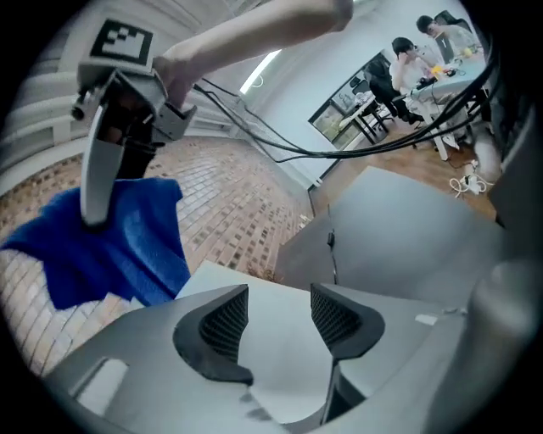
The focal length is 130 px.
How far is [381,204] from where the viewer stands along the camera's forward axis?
39.8 centimetres

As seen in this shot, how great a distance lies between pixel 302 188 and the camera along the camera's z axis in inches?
126.30

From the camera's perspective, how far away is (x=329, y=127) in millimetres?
2709

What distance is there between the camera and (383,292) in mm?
232

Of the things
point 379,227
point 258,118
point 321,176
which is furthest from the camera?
point 321,176

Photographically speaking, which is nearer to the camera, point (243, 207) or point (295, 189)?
point (243, 207)

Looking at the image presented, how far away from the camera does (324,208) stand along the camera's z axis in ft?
7.438

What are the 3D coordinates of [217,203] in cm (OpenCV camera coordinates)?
(-45.4, -12.2, 97.0)

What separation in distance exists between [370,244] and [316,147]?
3.281 m

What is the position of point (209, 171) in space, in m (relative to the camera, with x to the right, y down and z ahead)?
(-0.656, -0.469, 1.163)

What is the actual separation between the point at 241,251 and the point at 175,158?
1.056 m

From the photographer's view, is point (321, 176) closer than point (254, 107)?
No

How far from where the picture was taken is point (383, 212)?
375 mm

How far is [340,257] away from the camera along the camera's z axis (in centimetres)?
43.0

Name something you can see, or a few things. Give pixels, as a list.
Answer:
- cloth (127,247)

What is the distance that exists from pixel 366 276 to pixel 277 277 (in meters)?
0.507

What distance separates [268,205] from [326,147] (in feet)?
8.528

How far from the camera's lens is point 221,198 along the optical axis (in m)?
1.028
